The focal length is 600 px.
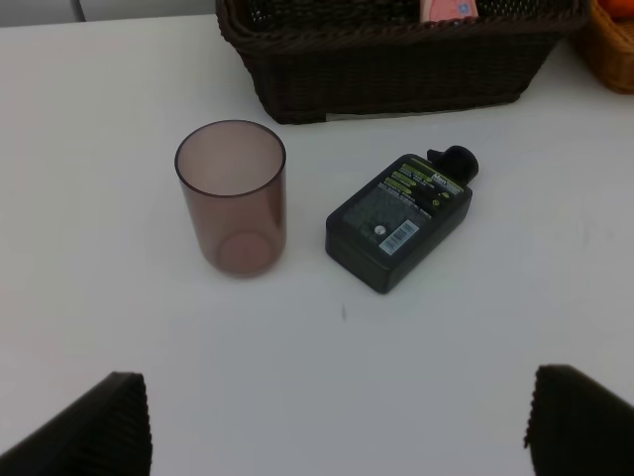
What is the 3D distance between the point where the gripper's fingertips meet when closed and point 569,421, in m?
0.044

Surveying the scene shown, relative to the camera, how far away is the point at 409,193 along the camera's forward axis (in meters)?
0.448

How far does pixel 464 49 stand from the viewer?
1.599 ft

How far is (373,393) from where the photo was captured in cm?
38.8

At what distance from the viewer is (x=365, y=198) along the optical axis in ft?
1.456

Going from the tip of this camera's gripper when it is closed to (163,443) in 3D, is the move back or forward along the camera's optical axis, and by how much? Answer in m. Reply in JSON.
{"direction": "forward", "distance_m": 0.239}

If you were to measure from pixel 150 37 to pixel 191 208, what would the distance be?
31.1 cm

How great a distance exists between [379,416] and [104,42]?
45.7cm

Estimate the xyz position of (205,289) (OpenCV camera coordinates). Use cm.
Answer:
(-8.3, 3.5, 43.1)

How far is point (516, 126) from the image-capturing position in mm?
556

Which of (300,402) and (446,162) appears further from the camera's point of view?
(446,162)

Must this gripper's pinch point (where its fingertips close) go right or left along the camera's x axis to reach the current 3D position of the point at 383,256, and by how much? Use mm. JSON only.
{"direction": "right", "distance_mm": 40}

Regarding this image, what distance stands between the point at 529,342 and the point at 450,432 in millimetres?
91

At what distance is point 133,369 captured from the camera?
15.38 inches

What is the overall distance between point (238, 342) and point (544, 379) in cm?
31.0

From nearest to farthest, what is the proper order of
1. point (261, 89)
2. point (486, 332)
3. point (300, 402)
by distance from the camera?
point (300, 402) → point (486, 332) → point (261, 89)

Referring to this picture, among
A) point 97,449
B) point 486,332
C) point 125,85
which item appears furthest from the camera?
point 125,85

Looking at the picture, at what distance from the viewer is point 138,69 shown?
58.0 cm

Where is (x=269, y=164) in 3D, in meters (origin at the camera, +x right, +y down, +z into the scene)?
(-0.035, -0.052, 0.405)

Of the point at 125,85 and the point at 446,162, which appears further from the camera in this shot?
the point at 125,85

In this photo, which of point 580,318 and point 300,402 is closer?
point 300,402

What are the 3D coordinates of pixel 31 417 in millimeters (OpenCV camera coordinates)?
(-176, 107, 368)

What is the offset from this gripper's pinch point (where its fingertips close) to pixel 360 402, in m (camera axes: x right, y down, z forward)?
(0.021, 0.073, 0.260)

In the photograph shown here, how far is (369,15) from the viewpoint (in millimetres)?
592

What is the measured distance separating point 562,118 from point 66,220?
1.454 feet

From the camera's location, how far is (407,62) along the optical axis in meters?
0.493

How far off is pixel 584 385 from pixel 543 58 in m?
0.461
